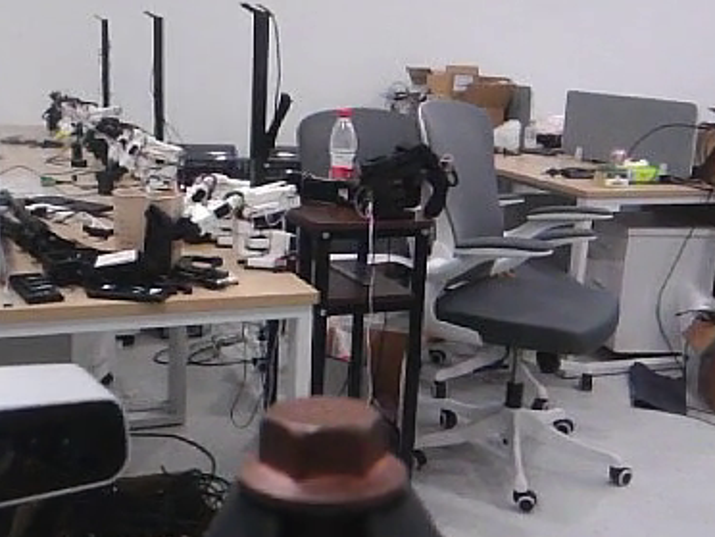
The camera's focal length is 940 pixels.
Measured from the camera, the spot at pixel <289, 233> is 2.02 m away.
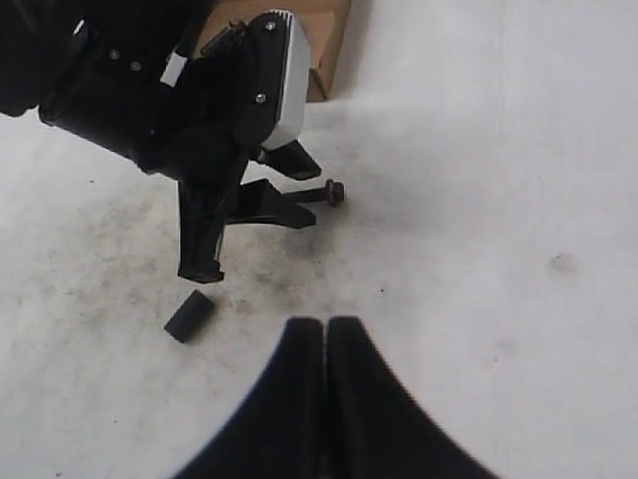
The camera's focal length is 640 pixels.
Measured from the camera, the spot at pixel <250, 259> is 0.47 m away.
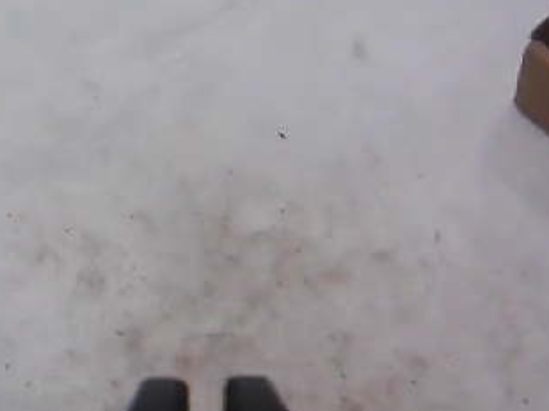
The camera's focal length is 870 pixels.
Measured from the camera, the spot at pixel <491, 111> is 0.36 m away.
